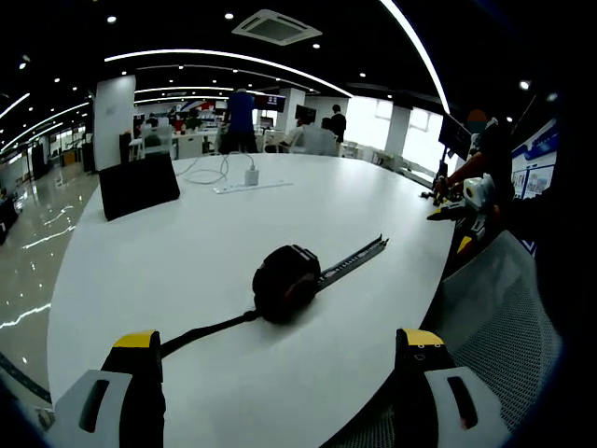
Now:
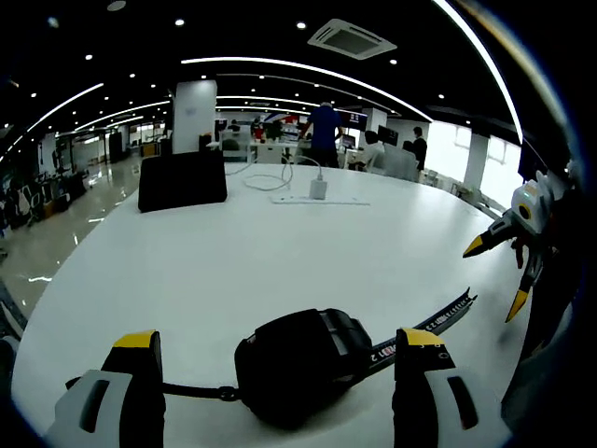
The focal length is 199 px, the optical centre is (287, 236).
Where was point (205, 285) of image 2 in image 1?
[198, 261]
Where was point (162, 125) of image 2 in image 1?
[81, 129]
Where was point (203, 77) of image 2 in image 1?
[124, 73]
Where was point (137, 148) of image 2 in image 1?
[58, 158]
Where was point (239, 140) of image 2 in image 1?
[159, 134]
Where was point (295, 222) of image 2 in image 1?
[241, 207]
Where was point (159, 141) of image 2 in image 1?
[79, 147]
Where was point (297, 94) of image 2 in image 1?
[214, 81]
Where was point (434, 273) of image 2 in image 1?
[352, 228]
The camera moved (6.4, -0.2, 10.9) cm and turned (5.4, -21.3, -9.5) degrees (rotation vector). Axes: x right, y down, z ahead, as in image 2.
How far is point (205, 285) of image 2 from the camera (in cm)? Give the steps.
In image 1: (198, 261)
Lens distortion: too large to triangulate
Depth ≈ 22.2 cm
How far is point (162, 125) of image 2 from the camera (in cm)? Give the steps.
In image 1: (81, 129)
Lens distortion: too large to triangulate
Depth ≈ 435.3 cm
